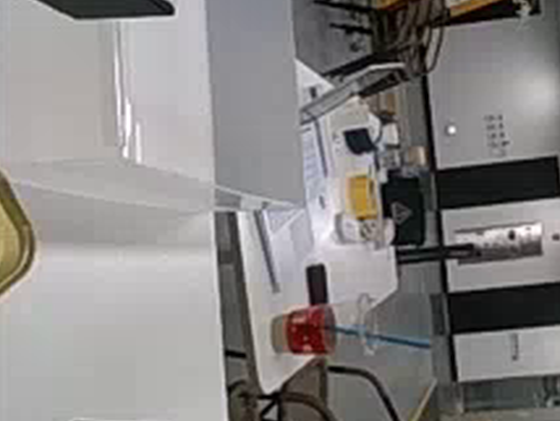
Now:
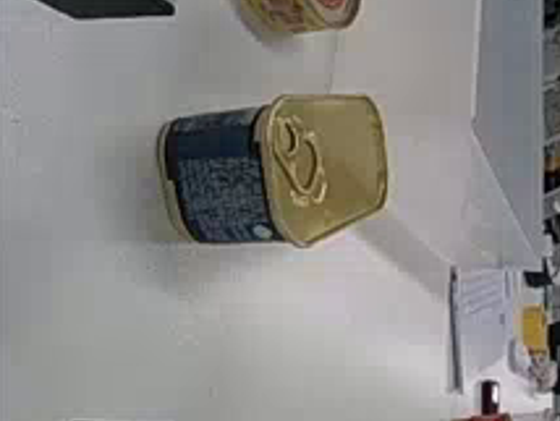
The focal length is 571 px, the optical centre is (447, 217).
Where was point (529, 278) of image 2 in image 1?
[351, 142]
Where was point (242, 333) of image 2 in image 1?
out of view
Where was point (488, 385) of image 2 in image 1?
[311, 270]
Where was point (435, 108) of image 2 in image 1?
[78, 134]
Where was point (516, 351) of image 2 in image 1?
[343, 225]
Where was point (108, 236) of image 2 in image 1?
out of view
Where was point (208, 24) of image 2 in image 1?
out of view
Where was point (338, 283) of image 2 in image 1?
[30, 315]
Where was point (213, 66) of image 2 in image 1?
out of view
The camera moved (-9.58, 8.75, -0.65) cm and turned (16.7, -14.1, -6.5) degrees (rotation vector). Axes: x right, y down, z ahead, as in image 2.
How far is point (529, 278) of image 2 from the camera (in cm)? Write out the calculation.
Match in image 1: (351, 142)
Lens distortion: small
Without the rotation = (351, 142) rotated by (-16.7, 14.1, 6.5) degrees = (493, 308)
Disparity in x = 493 − 529 = -36 px
Pixels from centre = 493 − 447 = 46 px
Depth = (focal length × move right − pixels from centre × move ahead) / disparity = (571 × (-9.58) − 46 × (-0.65)) / (-36) = (-5470.18 − (-29.9)) / (-36) = -5440.28 / (-36) = 151.1 cm
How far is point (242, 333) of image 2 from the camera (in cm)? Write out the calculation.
Match in image 1: out of view, so can't triangulate
Depth by eye ≈ 25.0 cm
